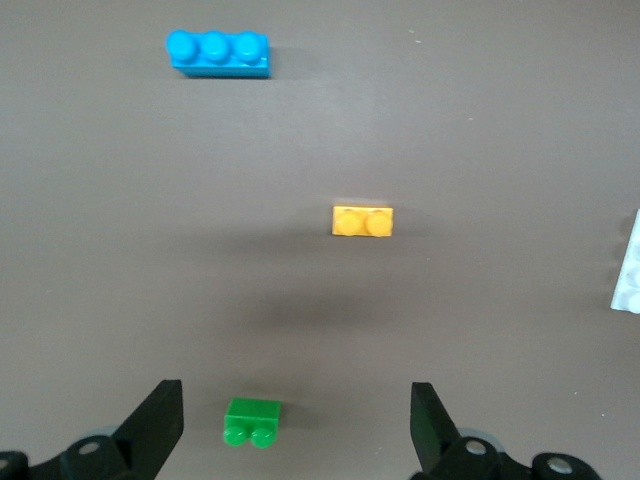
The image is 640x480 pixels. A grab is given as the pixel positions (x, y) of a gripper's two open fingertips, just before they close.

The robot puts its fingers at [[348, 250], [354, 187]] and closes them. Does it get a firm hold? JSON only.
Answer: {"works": true}

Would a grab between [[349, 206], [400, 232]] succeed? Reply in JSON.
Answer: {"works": false, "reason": "finger_hits_object"}

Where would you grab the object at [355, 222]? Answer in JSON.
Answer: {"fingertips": [[358, 241], [360, 197]]}

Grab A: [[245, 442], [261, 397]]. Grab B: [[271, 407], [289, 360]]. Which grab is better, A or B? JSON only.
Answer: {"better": "A", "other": "misses"}

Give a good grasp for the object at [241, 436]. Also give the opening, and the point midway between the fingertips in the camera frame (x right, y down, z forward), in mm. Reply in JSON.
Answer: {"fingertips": [[222, 413], [281, 426]], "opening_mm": 75, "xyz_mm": [-87, 216, 475]}

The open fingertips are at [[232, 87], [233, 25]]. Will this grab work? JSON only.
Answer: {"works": true}

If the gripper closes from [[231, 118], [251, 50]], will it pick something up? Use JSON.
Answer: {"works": false, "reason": "finger_hits_object"}

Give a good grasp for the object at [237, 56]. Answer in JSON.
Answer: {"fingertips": [[222, 29], [224, 83]]}

